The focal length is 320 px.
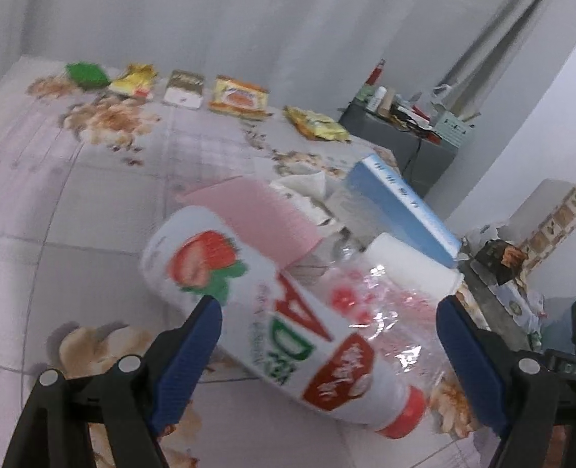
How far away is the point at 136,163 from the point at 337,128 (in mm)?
332

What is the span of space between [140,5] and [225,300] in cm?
98.8

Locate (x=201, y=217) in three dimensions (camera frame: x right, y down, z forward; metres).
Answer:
(-0.051, -0.009, 0.179)

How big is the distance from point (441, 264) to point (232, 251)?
20.3 centimetres

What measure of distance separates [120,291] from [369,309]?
0.18m

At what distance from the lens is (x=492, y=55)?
111.1 cm

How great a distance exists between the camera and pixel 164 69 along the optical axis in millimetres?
866

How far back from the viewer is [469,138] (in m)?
1.25

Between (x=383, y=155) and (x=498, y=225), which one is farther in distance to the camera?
(x=498, y=225)

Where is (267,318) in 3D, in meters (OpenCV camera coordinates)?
(-0.011, 0.043, 0.156)

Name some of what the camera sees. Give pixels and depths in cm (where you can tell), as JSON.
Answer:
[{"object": "pink packet", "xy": [264, 214], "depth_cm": 26.5}, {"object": "floral tablecloth", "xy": [19, 244]}, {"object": "blue-and-white box", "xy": [402, 204], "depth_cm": 27.3}, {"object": "grey cabinet", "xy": [402, 137], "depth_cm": 108.5}, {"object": "white paper cup", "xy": [412, 265], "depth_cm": 24.5}, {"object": "white strawberry-drink bottle", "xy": [274, 321], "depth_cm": 15.7}]

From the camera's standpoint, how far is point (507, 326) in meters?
1.15

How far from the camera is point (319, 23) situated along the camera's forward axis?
837mm

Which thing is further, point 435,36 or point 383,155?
point 435,36

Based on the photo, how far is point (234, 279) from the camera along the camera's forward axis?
161 mm

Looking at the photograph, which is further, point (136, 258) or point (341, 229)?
point (341, 229)

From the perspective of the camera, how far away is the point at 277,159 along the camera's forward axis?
15.46 inches

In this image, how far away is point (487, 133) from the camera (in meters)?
1.19
